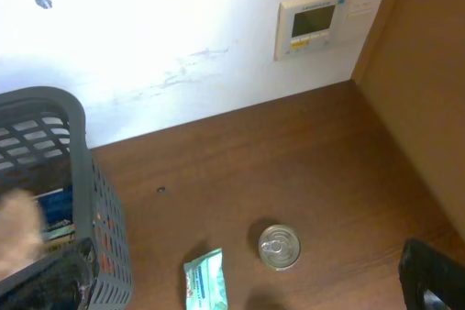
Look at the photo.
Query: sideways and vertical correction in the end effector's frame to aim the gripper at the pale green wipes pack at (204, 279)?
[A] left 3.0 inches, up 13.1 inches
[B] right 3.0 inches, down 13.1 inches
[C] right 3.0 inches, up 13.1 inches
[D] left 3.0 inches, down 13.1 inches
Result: D
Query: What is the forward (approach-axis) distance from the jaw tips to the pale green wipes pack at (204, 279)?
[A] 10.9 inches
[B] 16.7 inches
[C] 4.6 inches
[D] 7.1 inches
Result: A
